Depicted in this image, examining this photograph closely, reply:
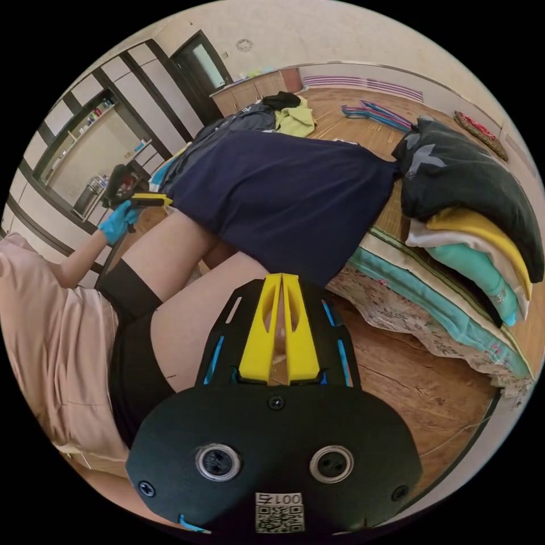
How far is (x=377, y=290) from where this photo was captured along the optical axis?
0.932 feet

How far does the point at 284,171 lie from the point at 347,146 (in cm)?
18.7

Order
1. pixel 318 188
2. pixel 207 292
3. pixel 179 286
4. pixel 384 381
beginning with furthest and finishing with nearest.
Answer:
pixel 384 381 → pixel 179 286 → pixel 318 188 → pixel 207 292

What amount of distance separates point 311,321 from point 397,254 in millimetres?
218

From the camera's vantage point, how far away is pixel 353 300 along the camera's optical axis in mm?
430

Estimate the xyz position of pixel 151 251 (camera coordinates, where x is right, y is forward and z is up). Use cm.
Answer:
(-27.0, 29.2, 5.5)

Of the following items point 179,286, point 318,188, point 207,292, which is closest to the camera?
point 207,292

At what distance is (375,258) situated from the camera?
8.46 inches

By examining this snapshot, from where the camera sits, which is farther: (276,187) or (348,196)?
(276,187)

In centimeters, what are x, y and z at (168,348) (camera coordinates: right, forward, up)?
(-12.7, 15.7, -8.7)

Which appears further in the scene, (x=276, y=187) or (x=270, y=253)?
(x=276, y=187)

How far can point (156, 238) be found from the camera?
30.5cm

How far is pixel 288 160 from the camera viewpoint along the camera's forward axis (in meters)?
0.29

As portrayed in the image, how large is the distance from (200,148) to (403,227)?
2.281ft

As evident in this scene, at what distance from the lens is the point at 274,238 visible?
23.0 centimetres

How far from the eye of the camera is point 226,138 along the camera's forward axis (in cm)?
44.4

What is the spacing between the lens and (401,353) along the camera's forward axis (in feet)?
1.76

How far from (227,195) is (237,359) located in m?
0.33

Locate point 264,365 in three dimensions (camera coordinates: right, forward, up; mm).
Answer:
(-4, 61, -38)

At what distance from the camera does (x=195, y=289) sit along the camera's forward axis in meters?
0.21

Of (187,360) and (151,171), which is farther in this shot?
(151,171)

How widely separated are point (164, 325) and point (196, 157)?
60.0 centimetres

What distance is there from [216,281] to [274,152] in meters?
0.32
